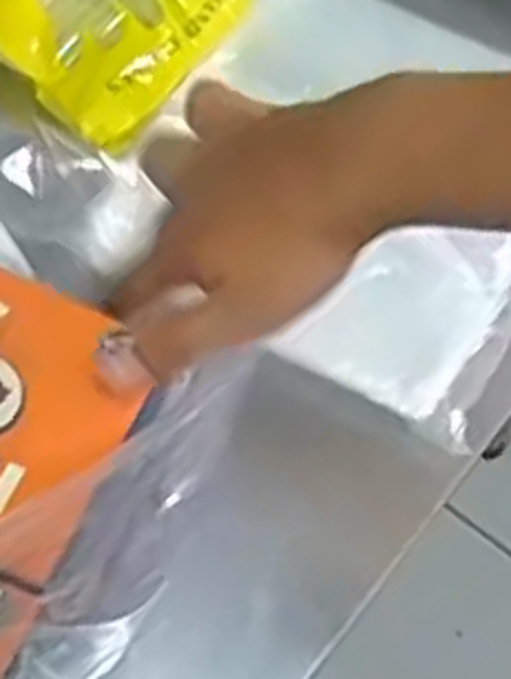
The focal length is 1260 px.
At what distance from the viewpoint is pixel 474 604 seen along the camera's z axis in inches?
62.06

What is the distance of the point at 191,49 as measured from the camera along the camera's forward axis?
764mm

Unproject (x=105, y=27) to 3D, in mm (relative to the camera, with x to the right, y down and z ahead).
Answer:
(-91, -188, 762)

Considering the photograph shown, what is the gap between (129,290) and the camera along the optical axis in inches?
20.62

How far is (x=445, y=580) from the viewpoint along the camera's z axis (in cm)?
158.0

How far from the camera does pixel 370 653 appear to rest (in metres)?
1.527

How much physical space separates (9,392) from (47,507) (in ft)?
0.155

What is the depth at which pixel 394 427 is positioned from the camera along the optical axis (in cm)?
69.4

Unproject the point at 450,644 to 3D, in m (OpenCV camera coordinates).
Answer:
(0.235, 0.370, 1.548)

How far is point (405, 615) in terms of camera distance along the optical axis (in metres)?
1.553

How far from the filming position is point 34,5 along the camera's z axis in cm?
73.4

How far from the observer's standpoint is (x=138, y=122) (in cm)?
76.0

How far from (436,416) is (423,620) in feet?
3.086

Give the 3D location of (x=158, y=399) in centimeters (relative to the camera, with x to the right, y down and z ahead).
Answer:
(-3.7, 2.2, 47.0)
